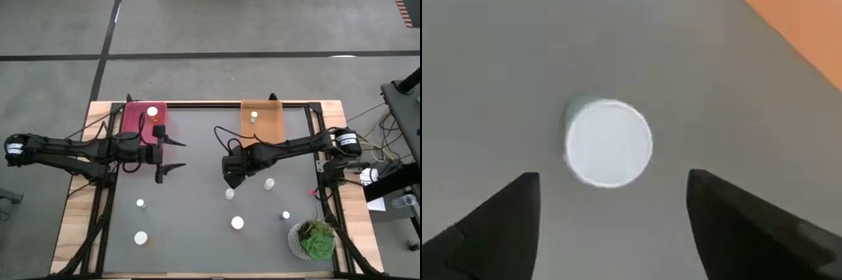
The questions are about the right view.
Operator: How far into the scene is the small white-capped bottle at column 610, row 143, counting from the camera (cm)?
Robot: It's 12.4 cm away.
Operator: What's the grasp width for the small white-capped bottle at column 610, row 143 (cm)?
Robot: My estimate is 2.9 cm.
